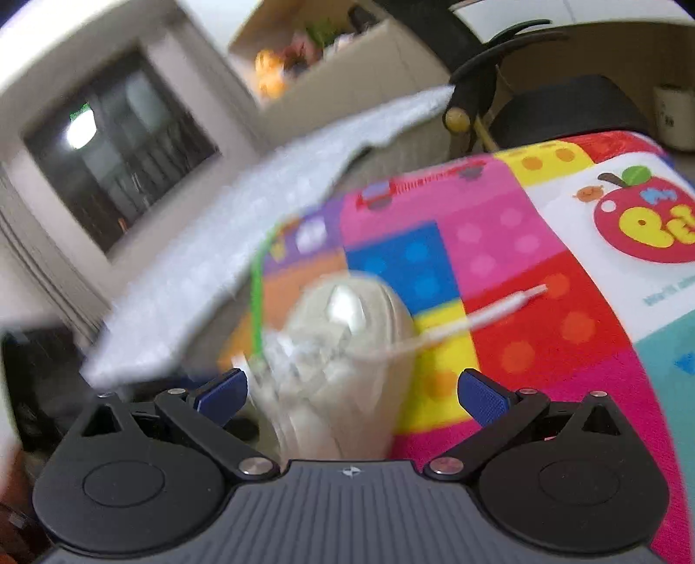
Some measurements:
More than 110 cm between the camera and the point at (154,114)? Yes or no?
Yes

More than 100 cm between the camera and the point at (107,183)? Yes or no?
Yes

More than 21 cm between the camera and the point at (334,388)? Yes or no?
No

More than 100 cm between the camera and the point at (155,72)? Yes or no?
Yes

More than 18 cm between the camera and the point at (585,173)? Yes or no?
Yes

